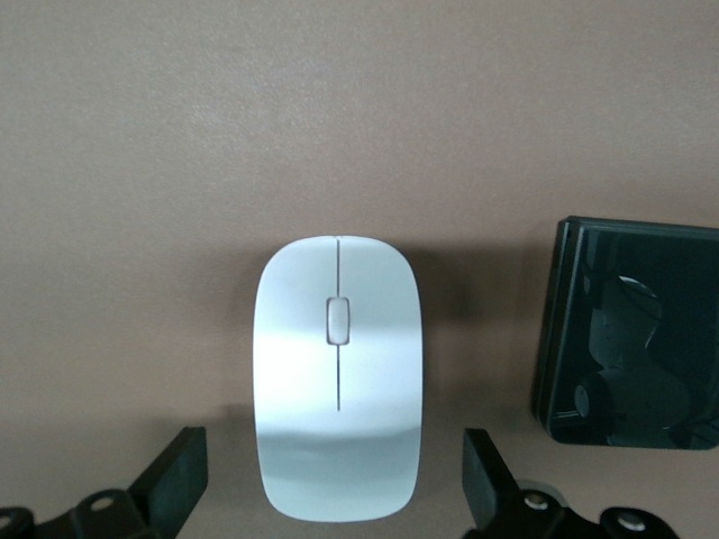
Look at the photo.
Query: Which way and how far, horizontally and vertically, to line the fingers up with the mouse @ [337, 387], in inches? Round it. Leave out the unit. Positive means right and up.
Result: [0, 1]
